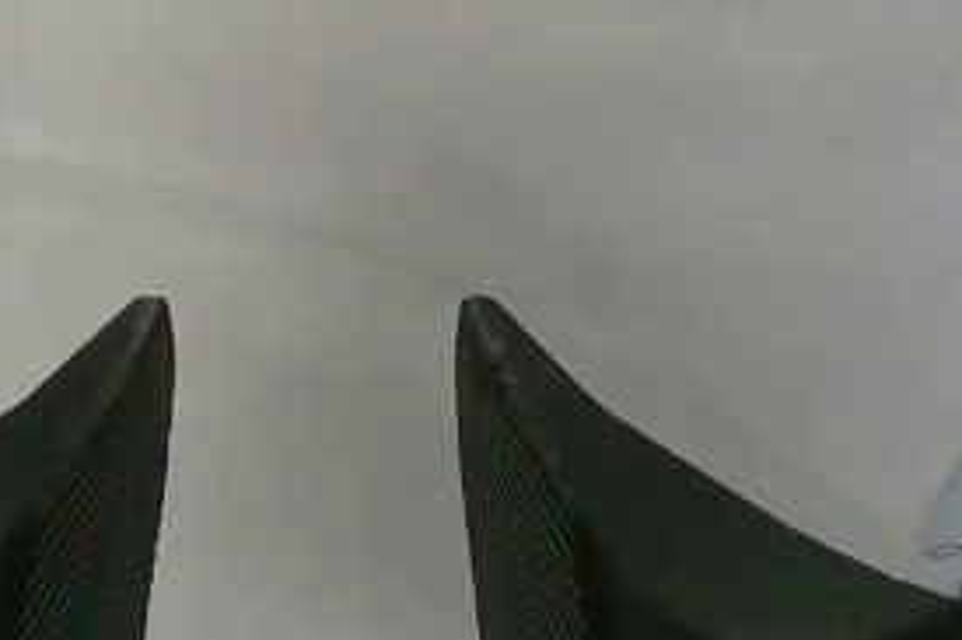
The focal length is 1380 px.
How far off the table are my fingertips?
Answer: 5.9 centimeters
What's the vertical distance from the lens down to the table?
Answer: 19.2 centimeters
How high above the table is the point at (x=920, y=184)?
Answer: 0.0 centimeters
